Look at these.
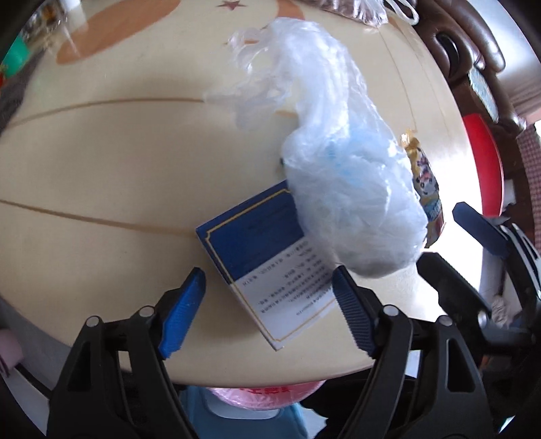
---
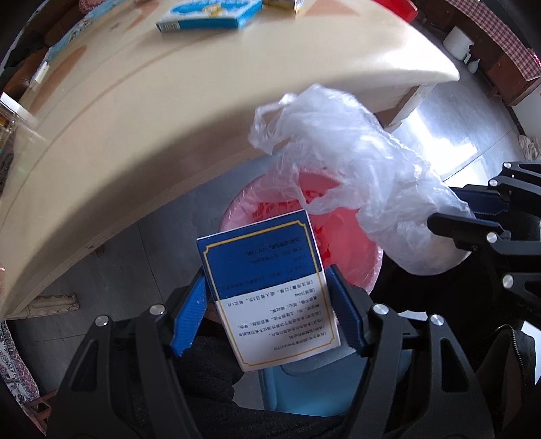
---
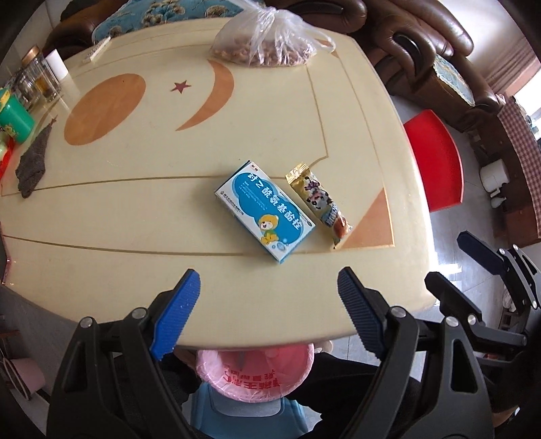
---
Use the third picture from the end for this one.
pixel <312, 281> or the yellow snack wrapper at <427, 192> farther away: yellow snack wrapper at <427, 192>
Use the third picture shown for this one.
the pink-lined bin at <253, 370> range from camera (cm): 48.0
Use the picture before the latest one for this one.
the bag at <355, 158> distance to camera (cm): 10.3
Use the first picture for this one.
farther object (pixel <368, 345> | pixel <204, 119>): pixel <204, 119>
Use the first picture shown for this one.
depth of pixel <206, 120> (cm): 13.6
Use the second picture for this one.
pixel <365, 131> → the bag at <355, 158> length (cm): 2.0
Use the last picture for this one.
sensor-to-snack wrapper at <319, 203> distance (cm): 25.1
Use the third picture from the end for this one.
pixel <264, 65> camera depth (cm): 15.3
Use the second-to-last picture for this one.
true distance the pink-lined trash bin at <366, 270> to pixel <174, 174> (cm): 30.5
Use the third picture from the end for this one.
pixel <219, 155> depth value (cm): 13.6
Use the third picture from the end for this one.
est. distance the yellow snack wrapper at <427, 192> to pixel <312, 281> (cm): 13.7
